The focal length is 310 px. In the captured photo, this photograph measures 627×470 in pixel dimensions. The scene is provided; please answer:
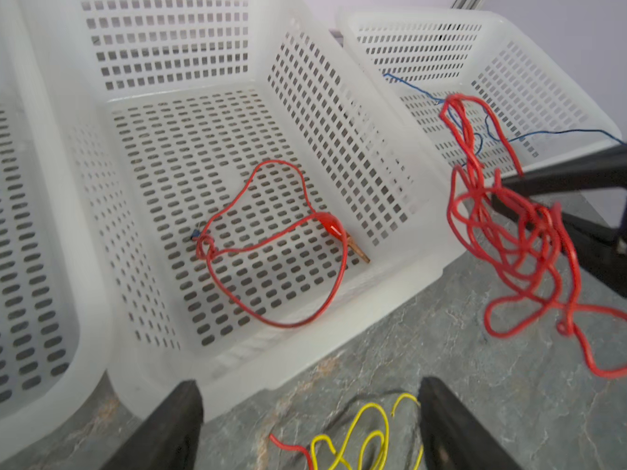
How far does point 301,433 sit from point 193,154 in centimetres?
26.3

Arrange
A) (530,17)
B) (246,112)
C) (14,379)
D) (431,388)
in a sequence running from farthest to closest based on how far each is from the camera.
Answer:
(530,17), (246,112), (14,379), (431,388)

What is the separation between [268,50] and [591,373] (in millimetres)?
507

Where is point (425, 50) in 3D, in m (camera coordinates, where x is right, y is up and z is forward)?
(0.168, 0.260, 0.467)

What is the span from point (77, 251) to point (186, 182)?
16.5cm

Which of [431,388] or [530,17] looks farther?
[530,17]

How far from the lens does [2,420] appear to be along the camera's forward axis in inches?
4.81

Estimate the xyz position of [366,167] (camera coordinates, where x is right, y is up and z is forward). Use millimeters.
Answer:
(53, 65, 318)

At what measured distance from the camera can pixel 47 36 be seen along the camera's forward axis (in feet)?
0.809

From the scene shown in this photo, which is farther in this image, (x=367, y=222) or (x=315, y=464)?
(x=367, y=222)

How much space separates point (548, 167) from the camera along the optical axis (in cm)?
16.8

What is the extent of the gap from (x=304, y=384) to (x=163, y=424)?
0.684ft

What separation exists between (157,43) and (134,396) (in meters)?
0.319

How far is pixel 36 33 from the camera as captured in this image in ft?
0.733

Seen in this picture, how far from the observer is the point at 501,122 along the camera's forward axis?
0.523 m

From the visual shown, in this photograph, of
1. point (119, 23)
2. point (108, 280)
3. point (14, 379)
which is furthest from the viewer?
point (119, 23)

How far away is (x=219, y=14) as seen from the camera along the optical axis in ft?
1.086

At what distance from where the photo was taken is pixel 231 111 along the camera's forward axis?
0.368 metres

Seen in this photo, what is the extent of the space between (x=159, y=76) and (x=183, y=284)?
22.3 centimetres

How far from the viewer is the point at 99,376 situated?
0.138 m

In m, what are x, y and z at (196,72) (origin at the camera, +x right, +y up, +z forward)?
(-0.137, 0.179, 0.356)

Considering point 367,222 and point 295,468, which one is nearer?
point 295,468

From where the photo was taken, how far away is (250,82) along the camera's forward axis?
39.6 cm
